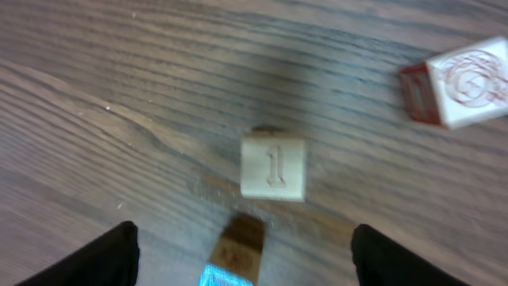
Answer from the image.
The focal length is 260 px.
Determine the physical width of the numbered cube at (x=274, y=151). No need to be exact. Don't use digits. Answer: Three centimetres.
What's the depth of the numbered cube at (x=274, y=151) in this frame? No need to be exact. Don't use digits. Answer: Twelve centimetres.
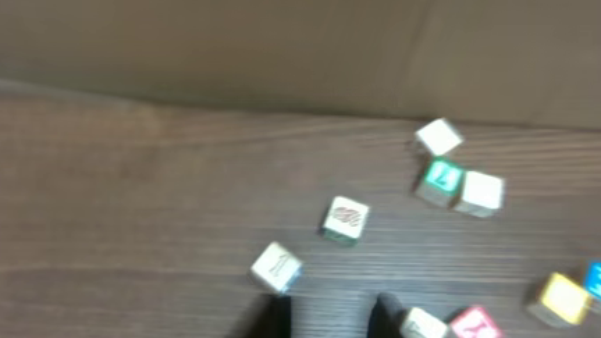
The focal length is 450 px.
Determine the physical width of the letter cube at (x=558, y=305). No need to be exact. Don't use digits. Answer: Four centimetres.
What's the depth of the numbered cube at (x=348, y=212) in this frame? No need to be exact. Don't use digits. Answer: Thirty-nine centimetres.
